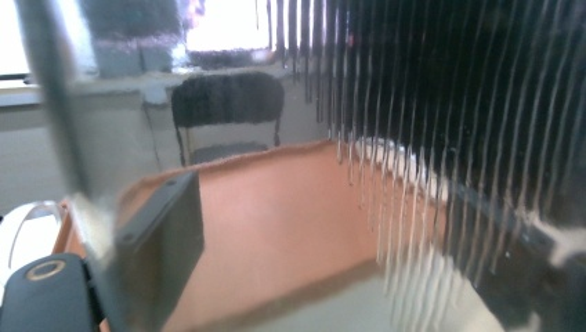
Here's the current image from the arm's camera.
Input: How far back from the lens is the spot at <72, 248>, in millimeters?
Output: 178
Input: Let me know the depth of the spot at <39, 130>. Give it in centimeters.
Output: 116.4
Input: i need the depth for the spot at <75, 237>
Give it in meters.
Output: 0.189
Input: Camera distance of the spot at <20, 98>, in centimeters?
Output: 111.2
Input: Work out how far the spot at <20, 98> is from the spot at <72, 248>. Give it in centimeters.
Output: 132.5
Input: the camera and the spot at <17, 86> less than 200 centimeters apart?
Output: Yes
